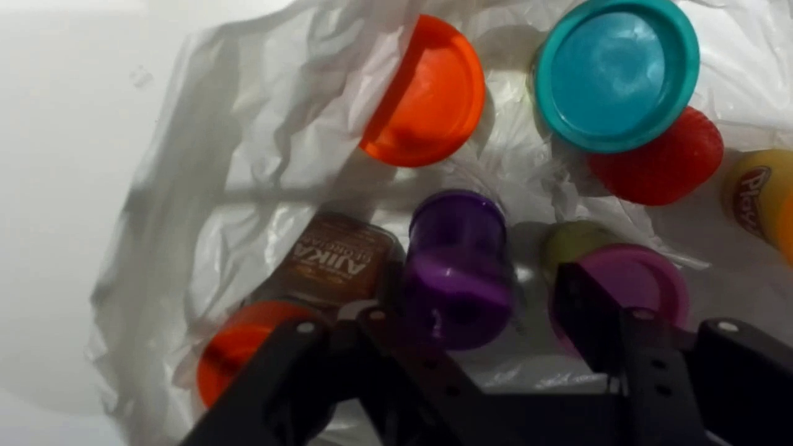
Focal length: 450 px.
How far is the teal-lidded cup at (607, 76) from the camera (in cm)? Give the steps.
True span ≈ 5.1 cm
Edges: (534, 76), (697, 76)
Span in pixels = 697 - 534 = 163 px
Distance = focal length × true span / span in pixels = 450 × 5.1 / 163 = 14.1 cm
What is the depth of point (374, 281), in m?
0.174
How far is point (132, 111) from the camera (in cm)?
22.0
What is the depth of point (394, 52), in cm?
13.8
